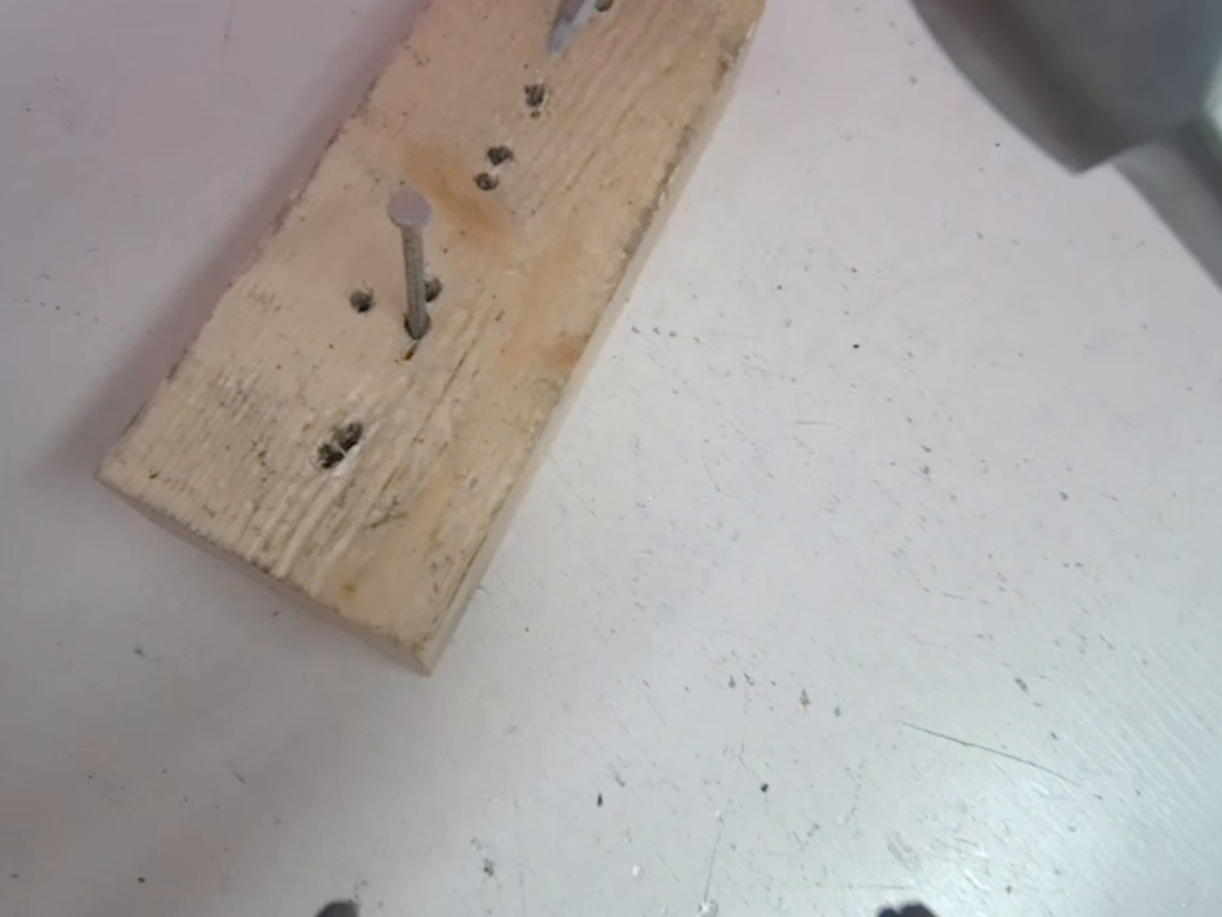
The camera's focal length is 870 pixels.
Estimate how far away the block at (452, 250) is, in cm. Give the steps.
Real size ≈ 8.1 cm
Edge pixels: (312, 173), (605, 335)
Size in pixels = √((605 - 312)² + (335 - 173)²) = 335 px
Depth = focal length · real size / size in pixels = 870 · 8.1 / 335 = 21.0 cm
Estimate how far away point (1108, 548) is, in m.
0.259
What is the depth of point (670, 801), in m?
0.219
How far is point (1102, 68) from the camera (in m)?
0.100
